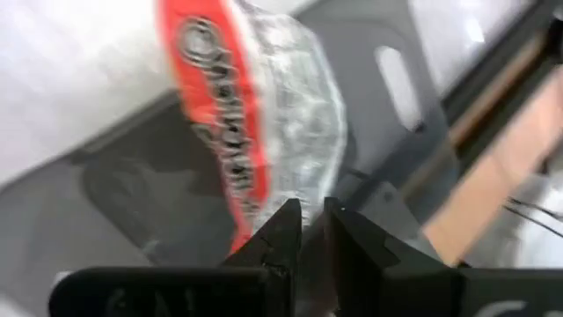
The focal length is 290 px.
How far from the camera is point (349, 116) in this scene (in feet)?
0.742

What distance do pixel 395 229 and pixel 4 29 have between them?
283 mm

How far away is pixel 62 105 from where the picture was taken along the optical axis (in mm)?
150

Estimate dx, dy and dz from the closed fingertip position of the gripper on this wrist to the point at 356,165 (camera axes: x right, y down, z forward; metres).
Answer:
(0.051, -0.014, 0.129)

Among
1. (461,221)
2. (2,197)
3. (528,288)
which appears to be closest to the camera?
(528,288)

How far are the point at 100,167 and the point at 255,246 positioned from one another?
0.457ft

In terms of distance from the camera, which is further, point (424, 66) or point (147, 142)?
point (424, 66)

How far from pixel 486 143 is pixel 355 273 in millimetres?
282

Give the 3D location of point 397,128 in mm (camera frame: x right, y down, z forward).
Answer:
(100, -28, 248)

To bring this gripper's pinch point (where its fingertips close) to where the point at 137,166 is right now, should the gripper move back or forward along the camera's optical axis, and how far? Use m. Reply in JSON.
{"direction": "forward", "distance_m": 0.062}

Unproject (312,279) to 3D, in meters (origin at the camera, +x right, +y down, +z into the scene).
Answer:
(0.023, 0.093, 0.221)

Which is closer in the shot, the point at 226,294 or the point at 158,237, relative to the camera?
the point at 226,294

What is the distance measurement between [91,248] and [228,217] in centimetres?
8.4

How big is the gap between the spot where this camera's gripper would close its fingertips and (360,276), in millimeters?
43

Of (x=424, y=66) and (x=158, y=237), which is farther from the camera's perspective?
(x=424, y=66)

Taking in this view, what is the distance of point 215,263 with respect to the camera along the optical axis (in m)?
0.205

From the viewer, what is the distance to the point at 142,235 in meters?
0.181

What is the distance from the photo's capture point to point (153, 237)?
0.184m

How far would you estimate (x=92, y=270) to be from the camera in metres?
0.035

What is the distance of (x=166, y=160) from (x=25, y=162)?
2.75 inches

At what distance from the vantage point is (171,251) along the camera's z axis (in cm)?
19.1

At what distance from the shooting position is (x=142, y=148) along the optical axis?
170 mm

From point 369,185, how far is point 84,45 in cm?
21.6

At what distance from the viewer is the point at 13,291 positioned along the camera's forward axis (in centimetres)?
15.9

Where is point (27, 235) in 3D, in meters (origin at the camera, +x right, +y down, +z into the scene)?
(-0.141, 0.042, 0.156)

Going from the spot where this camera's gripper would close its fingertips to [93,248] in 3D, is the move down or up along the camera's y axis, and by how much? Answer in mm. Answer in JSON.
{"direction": "down", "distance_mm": 35}

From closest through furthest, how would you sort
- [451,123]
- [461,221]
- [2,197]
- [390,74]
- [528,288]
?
[528,288] → [2,197] → [390,74] → [451,123] → [461,221]
